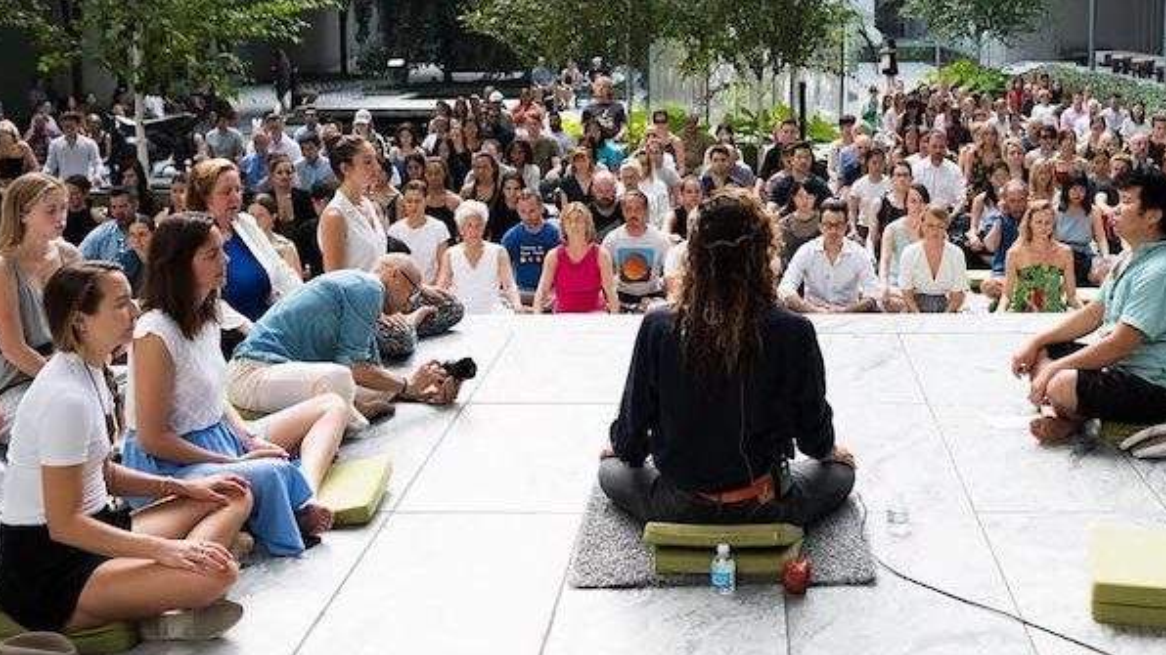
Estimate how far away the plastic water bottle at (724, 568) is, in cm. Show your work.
Endpoints: (724, 543), (722, 594)
Actual size ≈ 19.8 cm
Size in the image = √((724 - 722)² + (594 - 543)²) = 51 px
Focal length ≈ 1470 px
Depth = focal length · actual size / size in the image = 1470 · 19.8 / 51 = 570.7 cm
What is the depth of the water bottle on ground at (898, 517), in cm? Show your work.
Endpoints: (896, 496), (902, 538)
Actual size ≈ 18.3 cm
Size in the image = √((902 - 896)² + (538 - 496)²) = 42 px
Depth = focal length · actual size / size in the image = 1470 · 18.3 / 42 = 640.5 cm
